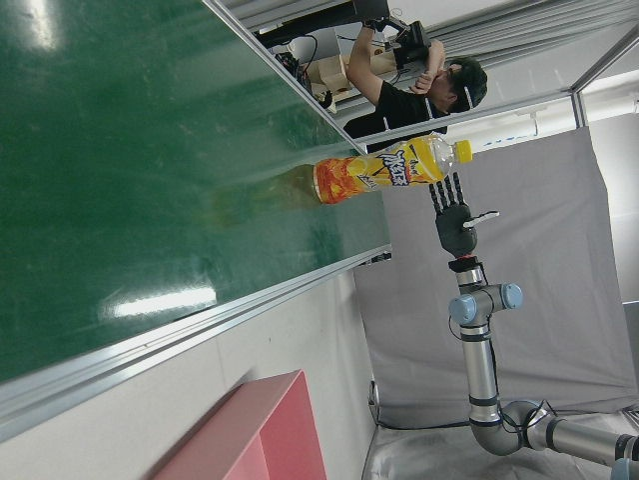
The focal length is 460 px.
sensor-to-surface at column 301, row 305 distance (mm):
1105
line length the surface at column 360, row 386 to the surface at column 70, row 251 (mm):
1467
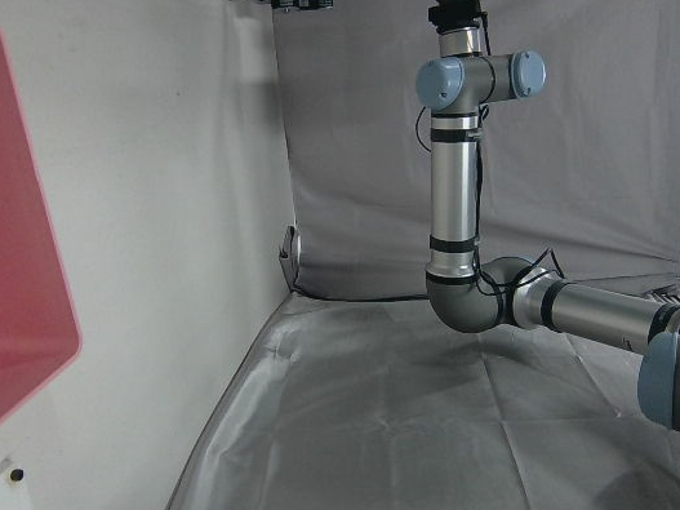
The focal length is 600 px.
sensor-to-surface at column 630, row 230 distance (mm):
1395
line length the surface at column 630, row 230 to the surface at column 630, row 189 (mm):
98
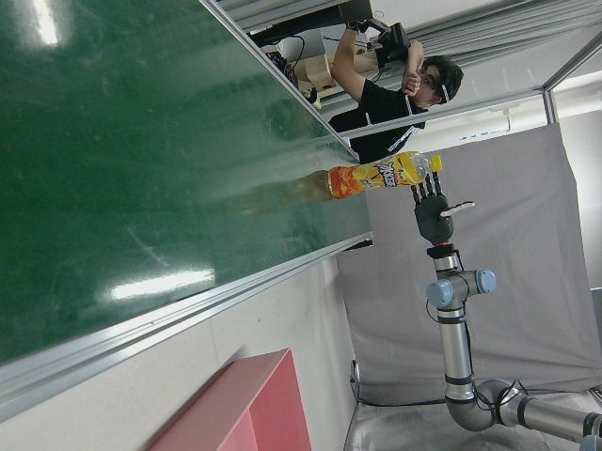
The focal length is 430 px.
sensor-to-surface at column 369, row 324 distance (mm):
1770
line length the surface at column 369, row 324 to the surface at column 382, row 349 (mm):
113
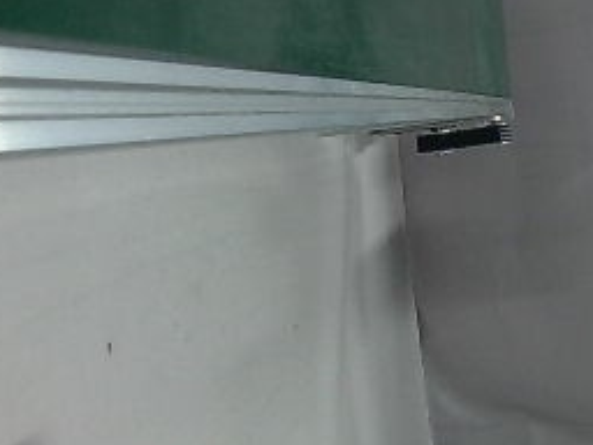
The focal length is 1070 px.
sensor-to-surface at column 337, row 436 distance (mm):
1109
line length the surface at column 323, row 130 to the surface at column 193, row 418 (mm):
409
